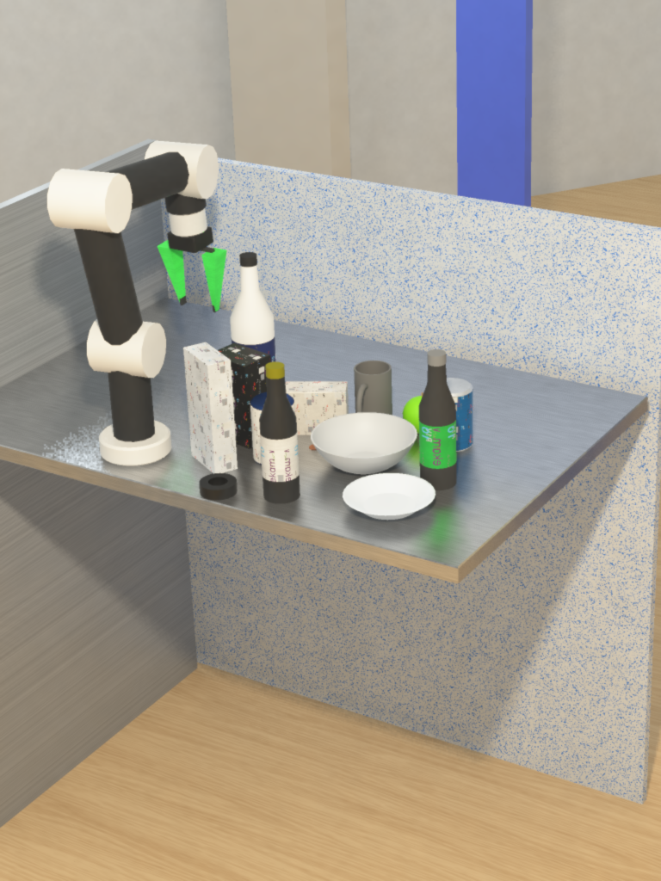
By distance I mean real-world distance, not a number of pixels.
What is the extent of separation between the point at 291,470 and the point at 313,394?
0.824 ft

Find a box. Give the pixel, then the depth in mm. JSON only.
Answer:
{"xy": [318, 403], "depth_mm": 3268}

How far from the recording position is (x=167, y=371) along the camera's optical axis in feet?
11.721

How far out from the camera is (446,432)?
3.046 m

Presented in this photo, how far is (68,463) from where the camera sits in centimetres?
323.3

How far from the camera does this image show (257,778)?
12.893 ft

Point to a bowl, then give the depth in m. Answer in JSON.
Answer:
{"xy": [364, 441], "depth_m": 3.235}

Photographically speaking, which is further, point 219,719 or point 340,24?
point 340,24

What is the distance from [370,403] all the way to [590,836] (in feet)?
3.429

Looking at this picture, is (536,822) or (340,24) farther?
(340,24)

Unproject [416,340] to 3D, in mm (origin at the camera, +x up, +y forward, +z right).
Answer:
(193, 3657, 165)

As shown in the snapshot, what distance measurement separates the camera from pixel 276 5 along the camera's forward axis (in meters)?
6.301

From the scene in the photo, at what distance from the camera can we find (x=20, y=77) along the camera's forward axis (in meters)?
6.330

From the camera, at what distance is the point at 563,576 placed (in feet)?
12.094

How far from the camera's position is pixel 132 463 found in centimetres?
320.5

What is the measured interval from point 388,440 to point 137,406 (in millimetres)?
429

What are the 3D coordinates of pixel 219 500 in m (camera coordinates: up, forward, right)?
(-0.097, 3.086, -0.181)

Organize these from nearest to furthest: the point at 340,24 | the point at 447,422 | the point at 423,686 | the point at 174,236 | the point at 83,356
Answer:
the point at 447,422
the point at 174,236
the point at 83,356
the point at 423,686
the point at 340,24

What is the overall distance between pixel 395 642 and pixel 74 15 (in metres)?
3.128
